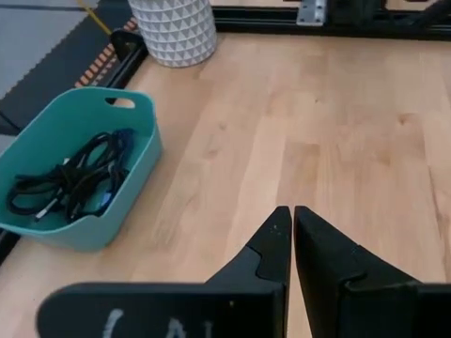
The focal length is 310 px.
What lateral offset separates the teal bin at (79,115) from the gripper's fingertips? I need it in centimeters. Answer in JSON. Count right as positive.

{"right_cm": -26.5}

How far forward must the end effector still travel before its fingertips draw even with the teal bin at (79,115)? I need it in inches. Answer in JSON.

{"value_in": 12.7}

